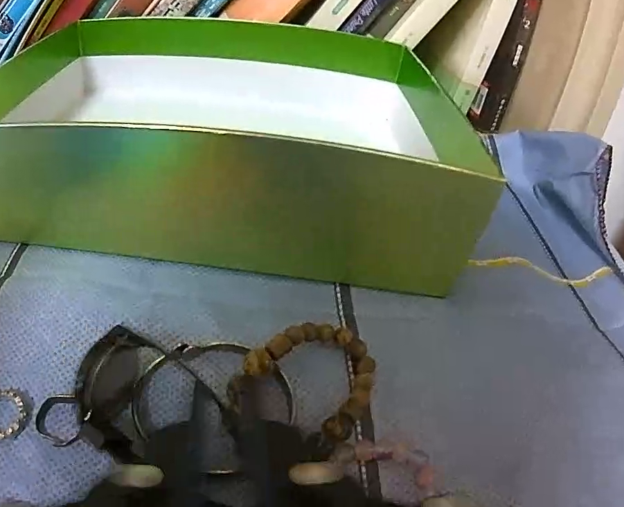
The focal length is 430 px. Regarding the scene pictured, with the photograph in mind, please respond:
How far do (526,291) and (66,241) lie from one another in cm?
25.4

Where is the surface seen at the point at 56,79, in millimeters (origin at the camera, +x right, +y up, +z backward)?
(-191, 142, -269)

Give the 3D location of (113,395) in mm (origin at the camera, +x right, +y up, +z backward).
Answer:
(-74, -54, -142)

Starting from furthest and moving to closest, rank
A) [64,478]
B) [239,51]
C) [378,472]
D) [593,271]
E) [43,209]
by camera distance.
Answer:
[239,51]
[593,271]
[43,209]
[378,472]
[64,478]

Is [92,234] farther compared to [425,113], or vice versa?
[425,113]

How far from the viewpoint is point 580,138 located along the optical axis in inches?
10.52

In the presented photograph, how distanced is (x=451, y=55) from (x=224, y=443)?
1.169 ft

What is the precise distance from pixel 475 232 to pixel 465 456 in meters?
0.095

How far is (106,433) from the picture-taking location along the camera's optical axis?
12.9cm

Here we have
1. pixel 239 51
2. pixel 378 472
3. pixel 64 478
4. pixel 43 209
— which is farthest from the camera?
pixel 239 51

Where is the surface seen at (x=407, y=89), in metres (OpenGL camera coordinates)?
(0.077, 0.125, -0.306)

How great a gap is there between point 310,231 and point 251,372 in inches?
2.51

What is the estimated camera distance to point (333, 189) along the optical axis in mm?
167

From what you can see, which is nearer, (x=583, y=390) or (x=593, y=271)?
(x=583, y=390)

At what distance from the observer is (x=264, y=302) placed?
19.1 centimetres

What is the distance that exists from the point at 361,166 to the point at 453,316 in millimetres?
94

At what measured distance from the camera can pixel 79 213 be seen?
6.77 inches

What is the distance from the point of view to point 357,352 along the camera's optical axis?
17.6 centimetres

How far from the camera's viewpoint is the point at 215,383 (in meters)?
0.157

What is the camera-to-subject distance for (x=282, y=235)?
18.3 cm

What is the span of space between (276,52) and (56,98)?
0.178m

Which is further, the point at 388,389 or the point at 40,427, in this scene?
the point at 388,389

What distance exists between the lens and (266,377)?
0.162 metres
